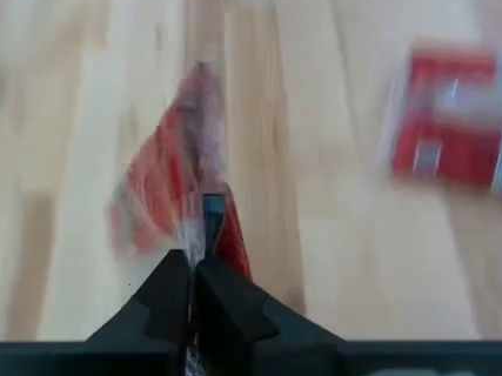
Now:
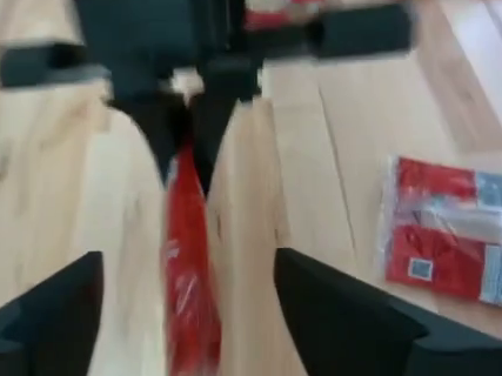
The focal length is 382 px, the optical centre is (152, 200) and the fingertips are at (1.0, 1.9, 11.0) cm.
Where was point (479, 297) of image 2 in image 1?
[489, 186]
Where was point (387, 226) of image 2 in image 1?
[394, 122]
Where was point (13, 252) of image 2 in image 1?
[12, 163]
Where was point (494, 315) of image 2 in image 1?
out of view
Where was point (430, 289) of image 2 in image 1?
[439, 184]
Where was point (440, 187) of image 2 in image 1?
[455, 80]
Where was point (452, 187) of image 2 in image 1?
[468, 78]
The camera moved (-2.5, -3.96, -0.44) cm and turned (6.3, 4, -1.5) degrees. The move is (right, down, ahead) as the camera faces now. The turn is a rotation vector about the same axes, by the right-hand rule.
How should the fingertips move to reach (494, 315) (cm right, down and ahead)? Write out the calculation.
In image 1: out of view, so can't triangulate
Estimated depth ≈ 23.4 cm
Right of the camera ≈ 21.2 cm
Down from the camera ≈ 7.2 cm
From the fingertips = (right, down, depth) - fingertips = (21.2, 7.2, 23.4) - (1.0, 1.9, 11.0) = (20.2, 5.3, 12.4) cm
Would the fingertips close on that exact spot? no
